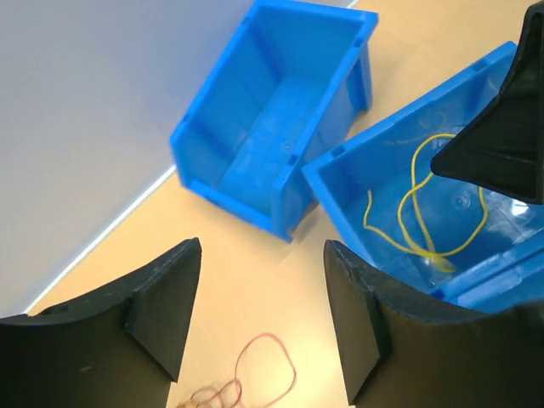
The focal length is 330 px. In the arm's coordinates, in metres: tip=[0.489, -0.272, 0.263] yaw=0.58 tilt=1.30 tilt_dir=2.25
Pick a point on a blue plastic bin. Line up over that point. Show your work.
Blue plastic bin: at (284, 93)
Going straight down, the gripper lands at: (344, 302)
Error right in the picture ≈ -0.057 m
Error up in the picture ≈ 0.284 m
Picture right, in the arm's axes = (cos(yaw), sin(yaw)) = (cos(0.58), sin(0.58)) = (0.836, 0.548)
Picture up, in the arm's axes = (-sin(yaw), cos(yaw)) = (-0.548, 0.836)
Move = error right × picture right + error up × picture up = -0.057 × (0.836, 0.548) + 0.284 × (-0.548, 0.836) = (-0.203, 0.206) m
Target = tip + move = (0.489, -0.272) + (-0.203, 0.206) = (0.286, -0.066) m
Length of the move = √((-0.203)² + 0.206²) = 0.289 m
Lined up before the move (within 0.02 m)? 0.289 ≥ 0.02, so no
